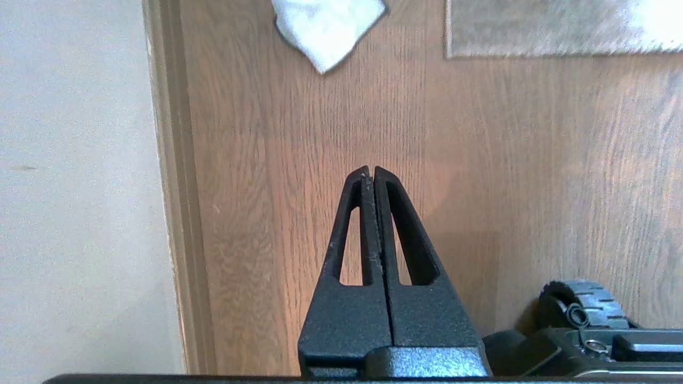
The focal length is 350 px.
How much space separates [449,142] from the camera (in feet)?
1.807

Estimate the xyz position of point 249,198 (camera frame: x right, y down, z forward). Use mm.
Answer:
(-149, 0, 570)

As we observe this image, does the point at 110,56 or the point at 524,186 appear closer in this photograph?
the point at 110,56

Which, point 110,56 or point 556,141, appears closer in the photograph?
point 110,56

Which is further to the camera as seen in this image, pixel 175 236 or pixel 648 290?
pixel 648 290

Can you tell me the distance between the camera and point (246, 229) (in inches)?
22.85

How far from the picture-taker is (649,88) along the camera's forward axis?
524 millimetres

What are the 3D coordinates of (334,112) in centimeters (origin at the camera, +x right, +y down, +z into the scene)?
(-1.0, -13.4, 54.6)

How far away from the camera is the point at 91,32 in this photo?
0.354 m

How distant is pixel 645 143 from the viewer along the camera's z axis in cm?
54.0

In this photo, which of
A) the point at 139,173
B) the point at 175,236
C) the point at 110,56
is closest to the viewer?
the point at 110,56

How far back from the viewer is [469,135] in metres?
0.548

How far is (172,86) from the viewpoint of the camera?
0.498 metres

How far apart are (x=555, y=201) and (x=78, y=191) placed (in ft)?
2.113

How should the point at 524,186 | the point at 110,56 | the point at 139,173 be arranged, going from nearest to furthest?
the point at 110,56
the point at 139,173
the point at 524,186

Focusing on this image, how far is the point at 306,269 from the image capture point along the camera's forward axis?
0.594 metres

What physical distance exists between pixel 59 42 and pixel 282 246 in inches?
15.11

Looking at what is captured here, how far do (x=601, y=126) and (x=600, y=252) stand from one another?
0.208 m

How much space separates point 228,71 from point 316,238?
0.974ft

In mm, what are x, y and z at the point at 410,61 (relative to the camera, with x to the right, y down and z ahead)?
(105, -209, 528)

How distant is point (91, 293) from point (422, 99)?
0.495 meters

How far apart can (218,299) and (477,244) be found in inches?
17.75

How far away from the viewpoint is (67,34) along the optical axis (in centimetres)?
32.4
